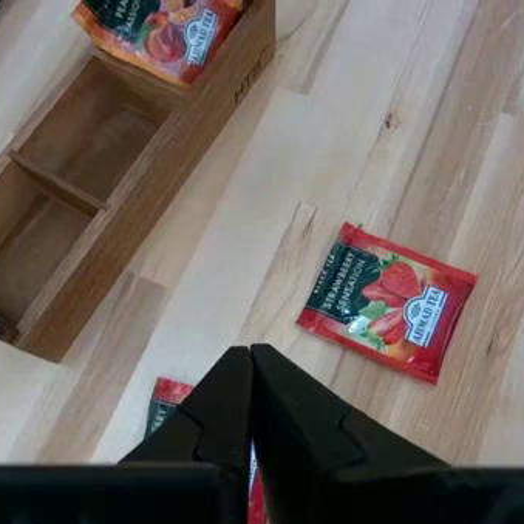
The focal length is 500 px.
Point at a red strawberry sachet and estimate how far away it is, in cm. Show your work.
Position in the image: (385, 302)
Edge pixels: (320, 274), (451, 330)
Apparent span = √((451 - 320)² + (330 - 274)²) = 142 px
Actual span ≈ 7.3 cm
Depth = focal length × actual span / apparent span = 500 × 7.3 / 142 = 25.7 cm
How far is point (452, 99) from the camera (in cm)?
30.2
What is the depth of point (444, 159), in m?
0.29
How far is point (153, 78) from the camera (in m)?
0.28
